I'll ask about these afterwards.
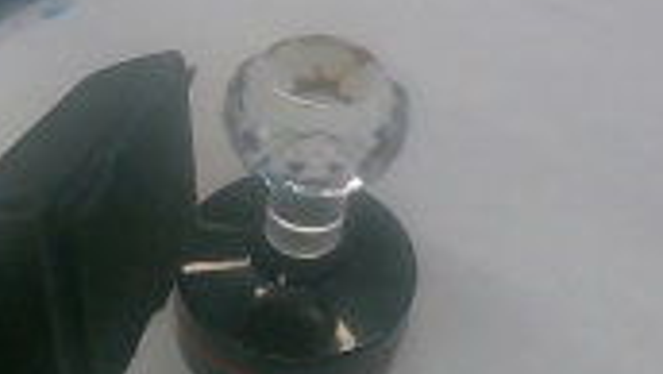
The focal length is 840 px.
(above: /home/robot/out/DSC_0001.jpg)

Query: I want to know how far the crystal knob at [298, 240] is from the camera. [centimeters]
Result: Depth: 17.0 centimeters.
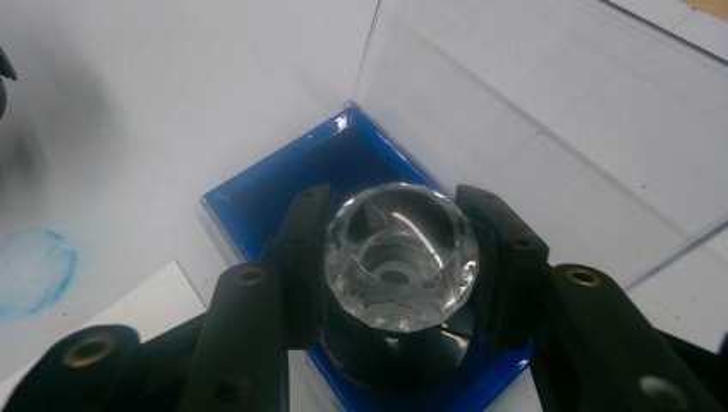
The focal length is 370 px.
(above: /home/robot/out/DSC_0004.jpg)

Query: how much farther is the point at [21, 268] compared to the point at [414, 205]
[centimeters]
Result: Estimated 7.7 centimeters.
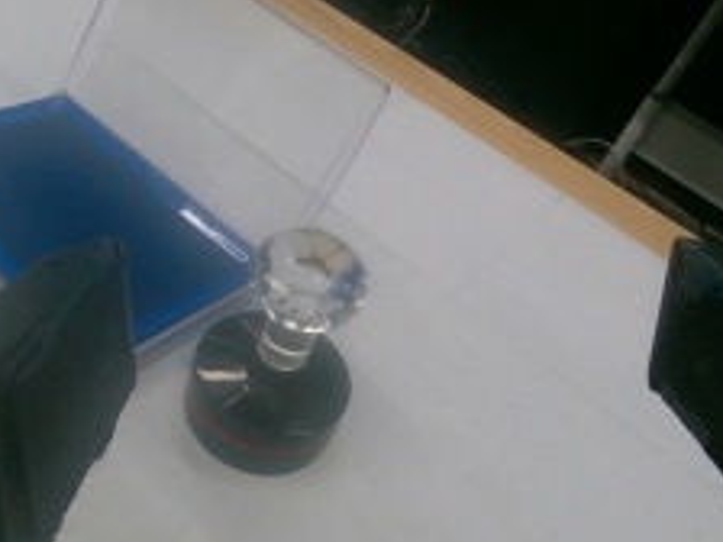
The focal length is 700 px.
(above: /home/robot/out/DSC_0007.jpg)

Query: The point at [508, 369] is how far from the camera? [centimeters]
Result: Maybe 30.0 centimeters.
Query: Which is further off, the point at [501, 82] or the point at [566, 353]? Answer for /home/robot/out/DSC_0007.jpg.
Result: Farther: the point at [501, 82]
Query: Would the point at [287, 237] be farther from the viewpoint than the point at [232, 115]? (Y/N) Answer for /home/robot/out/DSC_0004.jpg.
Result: N
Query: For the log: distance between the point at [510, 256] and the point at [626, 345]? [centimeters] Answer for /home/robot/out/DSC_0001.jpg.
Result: About 3.7 centimeters.
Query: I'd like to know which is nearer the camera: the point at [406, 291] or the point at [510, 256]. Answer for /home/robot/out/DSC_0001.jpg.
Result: Should be the point at [406, 291].
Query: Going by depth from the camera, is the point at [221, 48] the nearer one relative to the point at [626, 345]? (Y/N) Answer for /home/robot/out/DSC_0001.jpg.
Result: N
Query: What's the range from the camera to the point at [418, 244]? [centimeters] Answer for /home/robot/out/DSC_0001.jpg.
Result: It's roughly 22.4 centimeters from the lens.
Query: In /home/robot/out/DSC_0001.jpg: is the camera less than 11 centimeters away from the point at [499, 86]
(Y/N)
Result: N
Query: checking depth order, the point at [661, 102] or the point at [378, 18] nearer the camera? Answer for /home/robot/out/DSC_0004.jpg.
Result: Closer: the point at [661, 102]
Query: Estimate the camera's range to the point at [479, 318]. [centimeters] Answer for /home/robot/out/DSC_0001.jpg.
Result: Depth: 21.0 centimeters.
